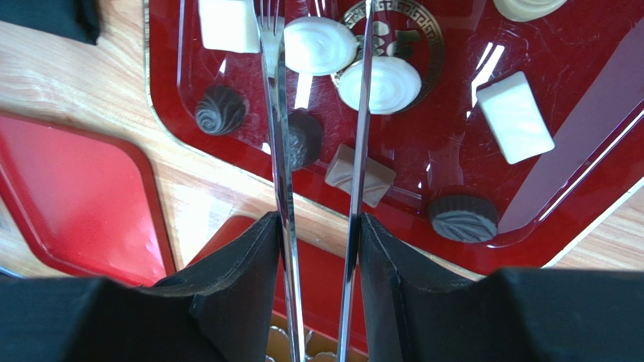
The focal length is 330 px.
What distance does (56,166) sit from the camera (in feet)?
0.927

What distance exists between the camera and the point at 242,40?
0.520ft

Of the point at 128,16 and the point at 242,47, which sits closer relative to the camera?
the point at 242,47

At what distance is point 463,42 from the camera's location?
5.61 inches

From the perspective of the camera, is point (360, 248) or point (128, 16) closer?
point (360, 248)

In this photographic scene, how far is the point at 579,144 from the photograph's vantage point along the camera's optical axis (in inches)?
5.85

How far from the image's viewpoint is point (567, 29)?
129 millimetres

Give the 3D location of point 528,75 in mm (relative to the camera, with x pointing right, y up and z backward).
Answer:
(93, 46, -141)

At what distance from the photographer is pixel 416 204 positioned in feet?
0.623

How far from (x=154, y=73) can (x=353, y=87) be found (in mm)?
114

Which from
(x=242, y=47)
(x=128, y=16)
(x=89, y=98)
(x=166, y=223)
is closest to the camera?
(x=242, y=47)

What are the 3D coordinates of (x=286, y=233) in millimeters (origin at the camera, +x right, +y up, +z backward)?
(-13, -22, -136)

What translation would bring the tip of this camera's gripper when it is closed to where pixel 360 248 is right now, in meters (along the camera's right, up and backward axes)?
(0.016, -0.008, 0.031)

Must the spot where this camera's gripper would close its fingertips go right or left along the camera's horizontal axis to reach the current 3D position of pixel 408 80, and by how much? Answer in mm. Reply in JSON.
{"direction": "right", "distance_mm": 42}

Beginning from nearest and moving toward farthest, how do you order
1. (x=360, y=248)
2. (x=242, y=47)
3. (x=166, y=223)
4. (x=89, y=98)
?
1. (x=360, y=248)
2. (x=242, y=47)
3. (x=89, y=98)
4. (x=166, y=223)

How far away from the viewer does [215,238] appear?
228 millimetres

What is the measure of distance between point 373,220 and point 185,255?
22.4cm

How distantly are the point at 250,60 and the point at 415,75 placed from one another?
88 millimetres

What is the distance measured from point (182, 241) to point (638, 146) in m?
0.300

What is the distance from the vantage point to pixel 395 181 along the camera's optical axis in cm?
18.7

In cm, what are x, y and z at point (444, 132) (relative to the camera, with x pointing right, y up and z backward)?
(6.4, 2.4, -16.5)

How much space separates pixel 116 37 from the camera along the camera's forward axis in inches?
7.84

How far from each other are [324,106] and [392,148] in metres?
0.043

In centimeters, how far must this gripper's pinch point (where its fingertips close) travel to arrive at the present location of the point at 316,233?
8.2

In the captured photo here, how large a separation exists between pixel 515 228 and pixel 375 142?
91 millimetres

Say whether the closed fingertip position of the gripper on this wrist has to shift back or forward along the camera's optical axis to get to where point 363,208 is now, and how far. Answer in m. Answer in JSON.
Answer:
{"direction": "forward", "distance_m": 0.048}
